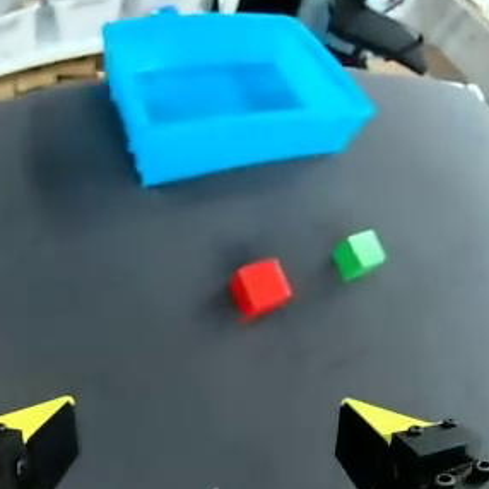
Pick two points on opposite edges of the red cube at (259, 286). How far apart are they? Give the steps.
Physical span ≈ 3.6 cm
Opposite edges: (250, 264), (269, 311)
Span in the image = √((269 - 250)² + (311 - 264)²) = 51 px
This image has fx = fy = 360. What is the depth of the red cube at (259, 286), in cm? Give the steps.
Distance = focal length · physical span / span in the image = 360 · 3.6 / 51 = 25.4 cm
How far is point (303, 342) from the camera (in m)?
0.270
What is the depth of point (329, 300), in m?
0.289
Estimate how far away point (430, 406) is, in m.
0.269
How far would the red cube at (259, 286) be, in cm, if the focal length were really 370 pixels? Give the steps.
Distance = focal length · physical span / span in the image = 370 · 3.6 / 51 = 26.1 cm
